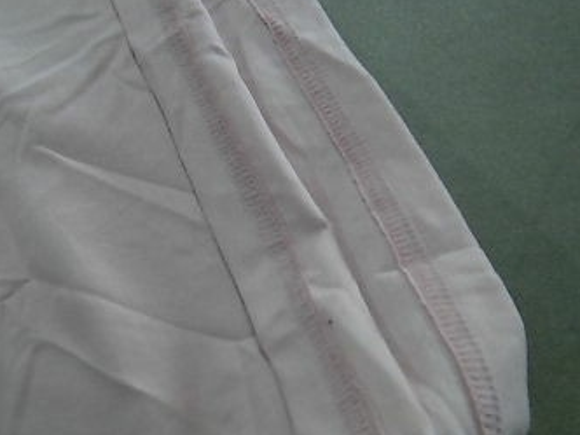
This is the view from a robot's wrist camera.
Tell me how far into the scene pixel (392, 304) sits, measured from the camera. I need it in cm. roughly 19.6 centimeters
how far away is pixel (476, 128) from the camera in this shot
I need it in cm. roughly 24.2 centimeters
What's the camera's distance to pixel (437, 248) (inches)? roughly 8.1 inches
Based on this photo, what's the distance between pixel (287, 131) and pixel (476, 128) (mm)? roughly 57 millimeters
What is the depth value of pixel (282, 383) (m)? roughly 0.194 meters
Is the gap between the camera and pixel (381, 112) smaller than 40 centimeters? yes
